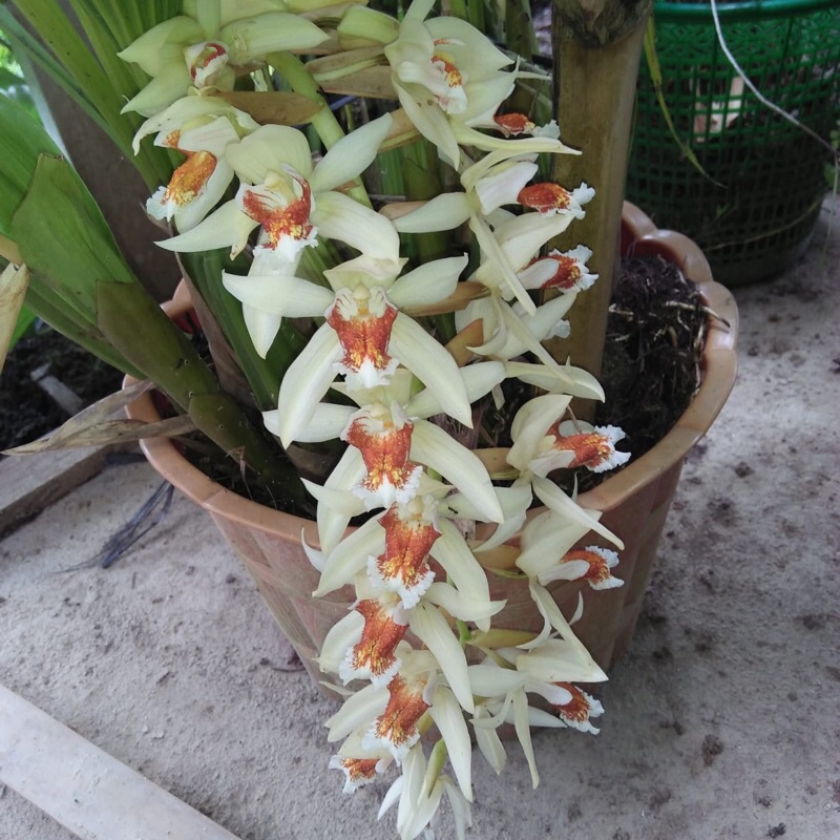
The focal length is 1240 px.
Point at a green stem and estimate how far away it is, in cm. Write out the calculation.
Position in the image: (187, 380)
Edges: (97, 284), (300, 498)
Size in pixels = √((300 - 97)² + (498 - 284)²) = 295 px
Actual size ≈ 15.0 cm
Depth = focal length × actual size / size in pixels = 1240 × 15.0 / 295 = 63.1 cm
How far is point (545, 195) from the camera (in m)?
0.525
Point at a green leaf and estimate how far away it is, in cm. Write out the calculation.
Position in the image: (66, 236)
Edges: (37, 163), (93, 320)
Size in pixels = √((93 - 37)² + (320 - 163)²) = 167 px
Actual size ≈ 7.6 cm
Depth = focal length × actual size / size in pixels = 1240 × 7.6 / 167 = 56.4 cm
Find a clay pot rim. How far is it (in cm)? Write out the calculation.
Position in the image: (588, 500)
Edges: (185, 491), (735, 344)
Size in pixels = √((735 - 185)² + (491 - 344)²) = 569 px
Actual size ≈ 29.7 cm
Depth = focal length × actual size / size in pixels = 1240 × 29.7 / 569 = 64.7 cm
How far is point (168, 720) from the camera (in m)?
0.817
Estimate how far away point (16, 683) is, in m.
0.856
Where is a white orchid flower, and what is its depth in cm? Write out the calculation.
Position in the image: (295, 198)
Edges: (159, 243), (373, 159)
Size in pixels = √((373 - 159)² + (243 - 159)²) = 230 px
Actual size ≈ 8.8 cm
Depth = focal length × actual size / size in pixels = 1240 × 8.8 / 230 = 47.4 cm
